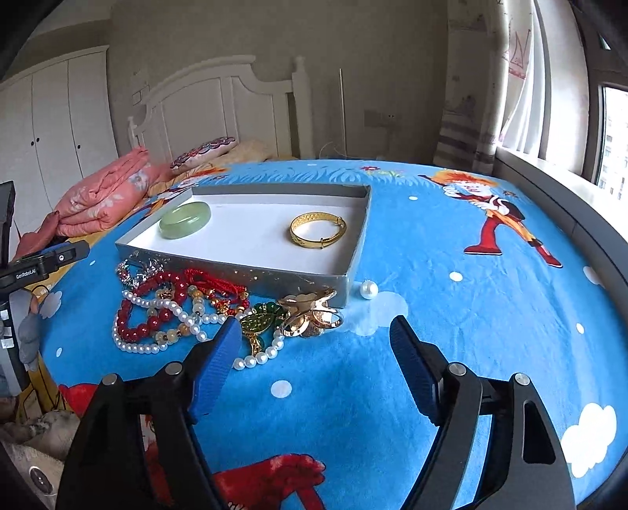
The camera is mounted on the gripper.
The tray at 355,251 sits 7 inches from the camera.
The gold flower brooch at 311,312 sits 6 inches from the camera.
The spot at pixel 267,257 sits 9 inches from the camera.
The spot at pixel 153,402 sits 2 inches from the camera.
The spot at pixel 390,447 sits 4 inches from the camera.
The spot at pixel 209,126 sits 48 inches from the camera.
